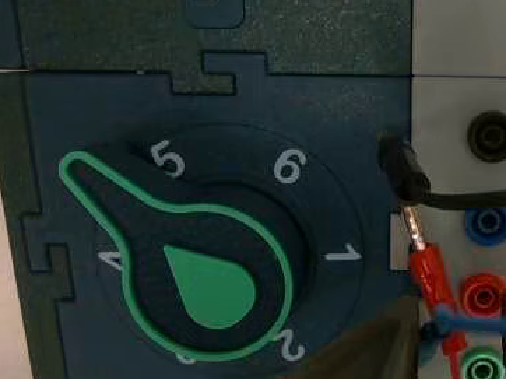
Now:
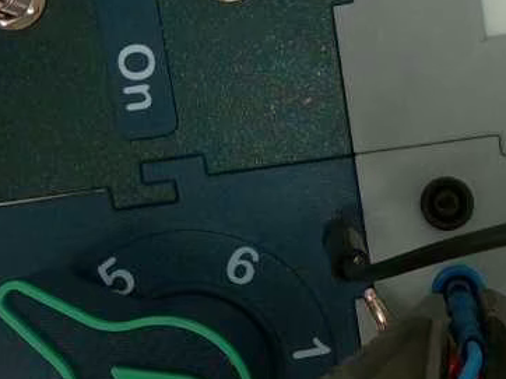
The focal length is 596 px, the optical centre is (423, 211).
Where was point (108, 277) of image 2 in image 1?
[159, 158]
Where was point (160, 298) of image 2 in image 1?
[207, 185]
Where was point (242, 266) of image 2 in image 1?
[289, 167]
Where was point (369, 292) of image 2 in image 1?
[406, 210]
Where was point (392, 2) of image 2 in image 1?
out of view
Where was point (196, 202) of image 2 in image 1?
[253, 98]
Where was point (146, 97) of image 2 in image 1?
out of view
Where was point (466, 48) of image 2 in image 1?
out of view
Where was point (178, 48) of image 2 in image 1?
out of view
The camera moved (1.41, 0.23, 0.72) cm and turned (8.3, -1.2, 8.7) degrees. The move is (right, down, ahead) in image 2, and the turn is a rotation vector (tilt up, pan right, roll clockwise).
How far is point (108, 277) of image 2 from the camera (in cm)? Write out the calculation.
Same point in image 1: (159, 158)
Lens distortion: small
With the camera's turn undone = (159, 158) rotated by (-8.3, 1.2, -8.7) degrees = (175, 284)
Disparity in x = 175 - 108 = 67 px
Pixels from centre = 175 - 423 = -248 px
Depth = (focal length * move right - pixels from centre * move ahead) / disparity = (596 * 1.41 - (-248) * 0.72) / 67 = (840.36 - (-178.56)) / 67 = 1018.92 / 67 = 15.2 cm
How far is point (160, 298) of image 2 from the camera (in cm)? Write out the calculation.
Same point in image 1: (207, 185)
Lens distortion: small
With the camera's turn undone = (207, 185) rotated by (-8.3, 1.2, -8.7) degrees = (224, 303)
Disparity in x = 224 - 160 = 64 px
Pixels from centre = 224 - 423 = -199 px
Depth = (focal length * move right - pixels from centre * move ahead) / disparity = (596 * 1.41 - (-199) * 0.72) / 64 = (840.36 - (-143.28)) / 64 = 983.64 / 64 = 15.4 cm
